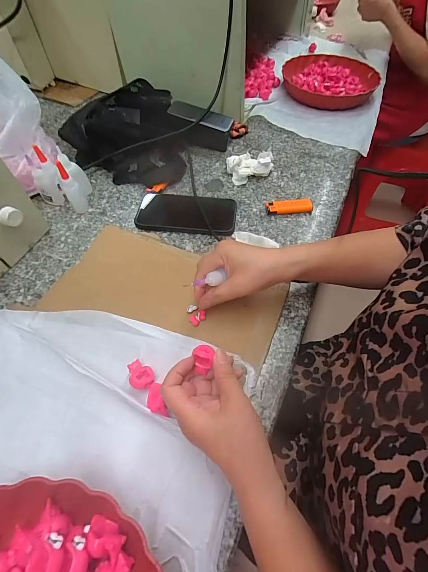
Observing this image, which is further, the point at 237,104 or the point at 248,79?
the point at 248,79

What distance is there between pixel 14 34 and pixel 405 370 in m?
0.96

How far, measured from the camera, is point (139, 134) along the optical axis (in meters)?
0.53

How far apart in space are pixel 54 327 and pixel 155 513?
23.0cm

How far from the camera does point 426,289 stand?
9.33 inches

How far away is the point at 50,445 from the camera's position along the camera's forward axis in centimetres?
31.6

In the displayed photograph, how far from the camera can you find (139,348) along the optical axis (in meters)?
0.36

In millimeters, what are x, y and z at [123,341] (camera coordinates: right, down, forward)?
(-106, 63, 370)

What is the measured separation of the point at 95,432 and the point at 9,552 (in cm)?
9.7

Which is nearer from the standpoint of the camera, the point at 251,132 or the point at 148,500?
the point at 148,500

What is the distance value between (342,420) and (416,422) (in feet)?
0.23

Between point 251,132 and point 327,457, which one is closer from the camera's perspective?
point 327,457

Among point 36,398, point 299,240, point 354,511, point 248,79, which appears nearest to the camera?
point 354,511

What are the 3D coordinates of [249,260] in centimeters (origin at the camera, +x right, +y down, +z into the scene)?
(4.2, -3.2, 32.7)

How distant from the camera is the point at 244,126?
0.63 m

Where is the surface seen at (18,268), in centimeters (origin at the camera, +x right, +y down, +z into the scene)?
(-28.4, -3.0, 45.8)

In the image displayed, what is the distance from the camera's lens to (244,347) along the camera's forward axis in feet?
1.21

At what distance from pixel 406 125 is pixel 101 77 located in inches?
37.94

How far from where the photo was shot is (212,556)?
0.880 feet

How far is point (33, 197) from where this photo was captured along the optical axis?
21.28 inches

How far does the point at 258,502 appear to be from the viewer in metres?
0.25

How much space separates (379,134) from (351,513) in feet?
3.56

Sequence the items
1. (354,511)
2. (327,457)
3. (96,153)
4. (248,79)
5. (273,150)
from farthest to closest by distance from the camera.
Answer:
(248,79)
(273,150)
(96,153)
(327,457)
(354,511)
